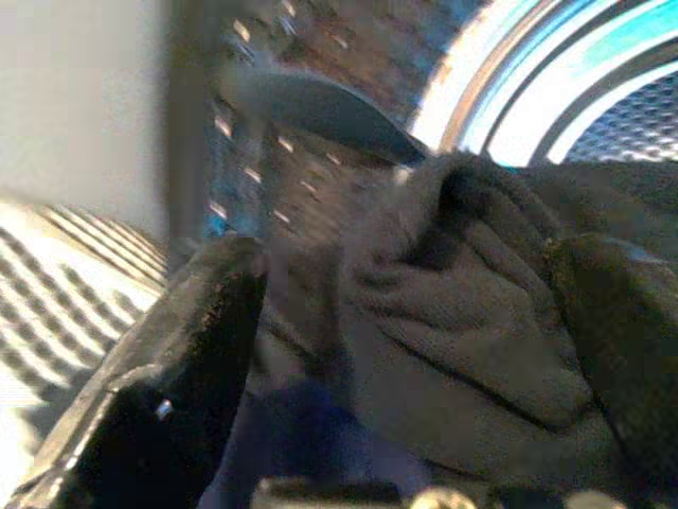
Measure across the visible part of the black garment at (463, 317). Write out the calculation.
Actual span ≈ 6.9 cm
Edge pixels: (438, 465), (491, 163)
Span in the image = √((491 - 438)² + (465 - 163)²) = 307 px
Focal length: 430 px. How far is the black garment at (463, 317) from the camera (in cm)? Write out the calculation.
Distance from the camera = focal length × actual span / span in the image = 430 × 6.9 / 307 = 9.7 cm
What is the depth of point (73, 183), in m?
0.18
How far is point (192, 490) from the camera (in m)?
0.07
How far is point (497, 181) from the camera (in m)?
0.10
